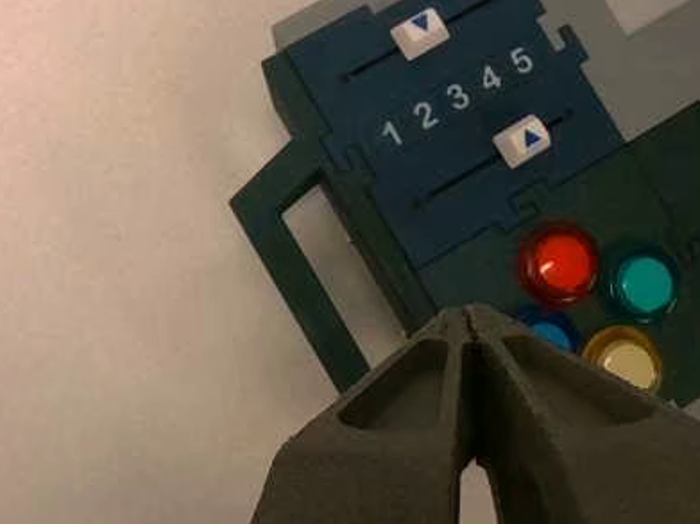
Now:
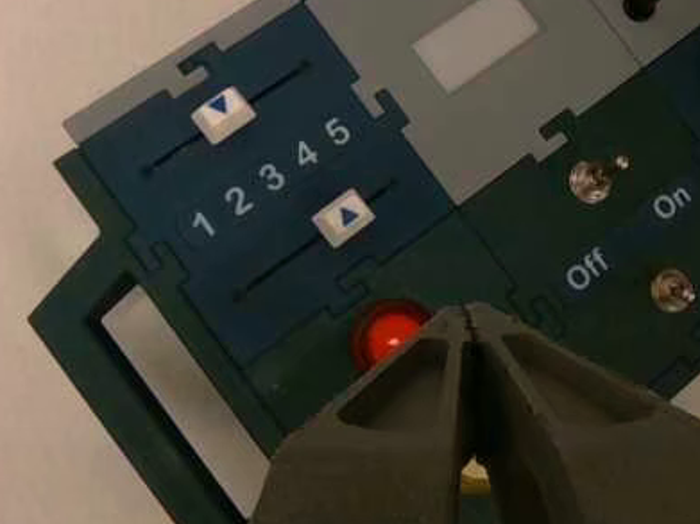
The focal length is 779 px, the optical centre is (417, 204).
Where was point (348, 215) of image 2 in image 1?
[530, 137]
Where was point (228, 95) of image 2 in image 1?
[429, 14]
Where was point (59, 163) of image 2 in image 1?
[266, 64]
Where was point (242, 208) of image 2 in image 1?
[428, 122]
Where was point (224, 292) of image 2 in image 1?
[406, 198]
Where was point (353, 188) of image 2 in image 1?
[533, 114]
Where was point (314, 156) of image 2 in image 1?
[497, 81]
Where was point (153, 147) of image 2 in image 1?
[352, 57]
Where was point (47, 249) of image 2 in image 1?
[220, 150]
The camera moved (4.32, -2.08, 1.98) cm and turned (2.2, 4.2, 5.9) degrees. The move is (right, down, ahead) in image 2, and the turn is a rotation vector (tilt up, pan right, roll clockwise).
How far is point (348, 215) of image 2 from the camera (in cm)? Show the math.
Same point in image 1: (530, 137)
Lens distortion: small
Corrected for the turn = (530, 137) rotated by (-2.2, -4.2, -5.9) degrees = (466, 159)
Shift in x = 466 - 348 = 118 px
Pixels from centre = 466 - 417 = 49 px
Depth = (focal length × move right - pixels from centre × move ahead) / shift = (779 × 4.32 - 49 × 1.98) / 118 = (3365.28 - 97.02) / 118 = 3268.26 / 118 = 27.7 cm
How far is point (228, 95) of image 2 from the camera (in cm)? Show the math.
Same point in image 1: (429, 14)
Lens distortion: small
Corrected for the turn = (429, 14) rotated by (-2.2, -4.2, -5.9) degrees = (354, 48)
Shift in x = 354 - 228 = 126 px
Pixels from centre = 354 - 417 = -63 px
Depth = (focal length × move right - pixels from centre × move ahead) / shift = (779 × 4.32 - (-63) × 1.98) / 126 = (3365.28 - (-124.74)) / 126 = 3490.02 / 126 = 27.7 cm
